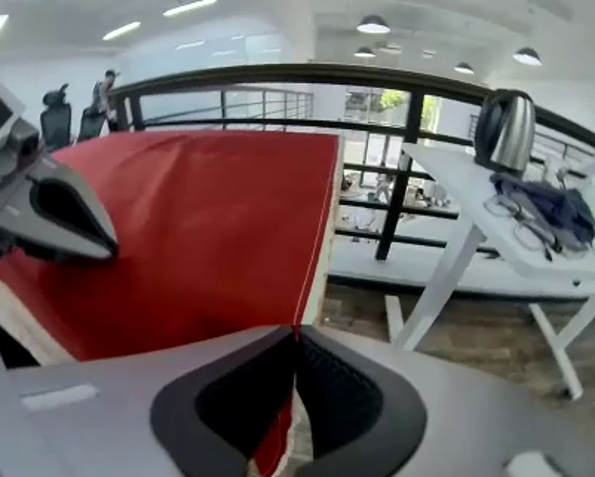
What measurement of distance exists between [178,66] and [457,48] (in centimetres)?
750.5

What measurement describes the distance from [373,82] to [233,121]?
2.134 ft

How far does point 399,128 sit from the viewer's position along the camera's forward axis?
829mm

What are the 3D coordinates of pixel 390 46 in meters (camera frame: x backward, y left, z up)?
(-4.608, -2.585, 5.169)

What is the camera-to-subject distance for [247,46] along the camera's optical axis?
4095 millimetres

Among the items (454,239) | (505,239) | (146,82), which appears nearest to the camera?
(505,239)

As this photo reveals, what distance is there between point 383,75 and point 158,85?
105.1 centimetres

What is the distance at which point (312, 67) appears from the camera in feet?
2.398

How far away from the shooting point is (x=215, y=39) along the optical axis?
3.998 meters

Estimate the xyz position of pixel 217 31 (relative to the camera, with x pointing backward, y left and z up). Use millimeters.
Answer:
(-3873, 1915, 4824)

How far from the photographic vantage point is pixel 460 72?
4548mm

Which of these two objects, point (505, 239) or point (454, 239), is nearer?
point (505, 239)

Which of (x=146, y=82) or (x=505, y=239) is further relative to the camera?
(x=146, y=82)

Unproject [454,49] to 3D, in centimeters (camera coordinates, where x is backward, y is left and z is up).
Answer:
(-408.5, -429.9, 498.3)

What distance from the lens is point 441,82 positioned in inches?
25.84

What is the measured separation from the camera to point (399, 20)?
377.6cm

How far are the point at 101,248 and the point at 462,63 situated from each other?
7.905 m

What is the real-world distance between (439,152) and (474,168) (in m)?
0.155

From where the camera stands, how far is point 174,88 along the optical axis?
87.0cm

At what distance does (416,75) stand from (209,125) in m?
0.966

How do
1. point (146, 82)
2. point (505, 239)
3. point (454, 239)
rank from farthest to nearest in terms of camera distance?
point (146, 82) → point (454, 239) → point (505, 239)

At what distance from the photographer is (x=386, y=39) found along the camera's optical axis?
4.449 metres
